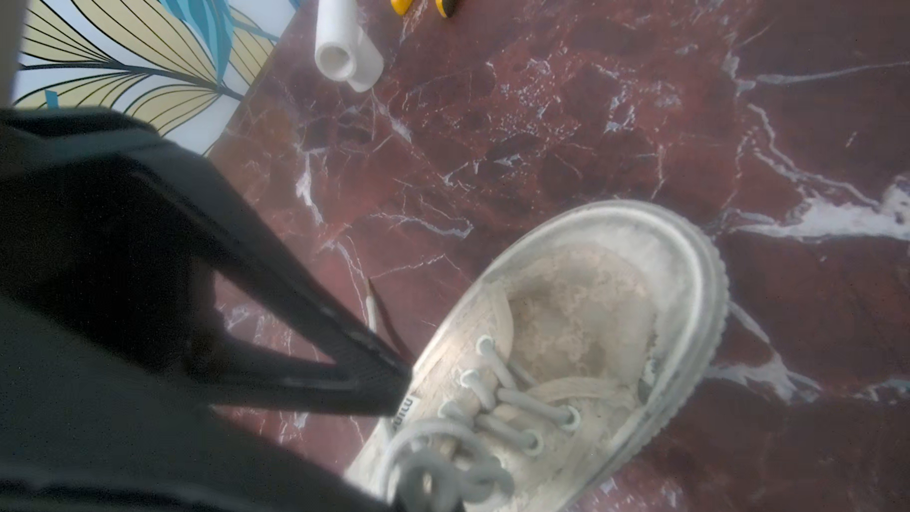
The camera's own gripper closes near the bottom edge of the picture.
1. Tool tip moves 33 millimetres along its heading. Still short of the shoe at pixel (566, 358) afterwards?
Yes
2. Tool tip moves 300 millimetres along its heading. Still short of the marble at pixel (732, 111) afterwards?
No
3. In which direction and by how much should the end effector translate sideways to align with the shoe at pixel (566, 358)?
Right 2.4 inches
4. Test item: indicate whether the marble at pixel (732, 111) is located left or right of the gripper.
Right
